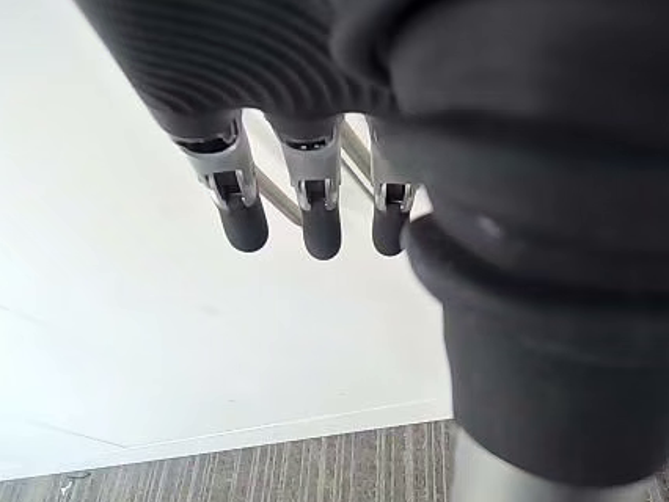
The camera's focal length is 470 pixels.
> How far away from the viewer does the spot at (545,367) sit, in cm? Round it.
7 centimeters.
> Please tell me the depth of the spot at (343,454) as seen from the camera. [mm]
644 millimeters.
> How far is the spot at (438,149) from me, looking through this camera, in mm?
70 millimeters.
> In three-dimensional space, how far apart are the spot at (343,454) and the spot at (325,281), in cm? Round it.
31 centimeters.
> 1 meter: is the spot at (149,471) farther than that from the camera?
No.
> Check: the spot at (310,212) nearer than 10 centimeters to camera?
No.
